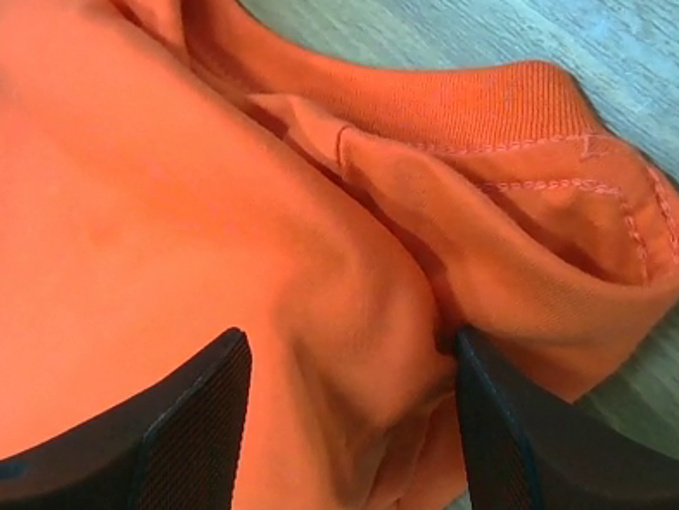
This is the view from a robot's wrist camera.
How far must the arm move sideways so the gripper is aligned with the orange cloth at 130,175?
5.8 centimetres left, roughly.
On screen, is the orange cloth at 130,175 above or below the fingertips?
In the image, the orange cloth at 130,175 is above the fingertips.
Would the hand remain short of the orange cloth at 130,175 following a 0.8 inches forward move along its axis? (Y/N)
Y
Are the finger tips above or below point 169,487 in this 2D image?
In the 2D image, the finger tips are above point 169,487.
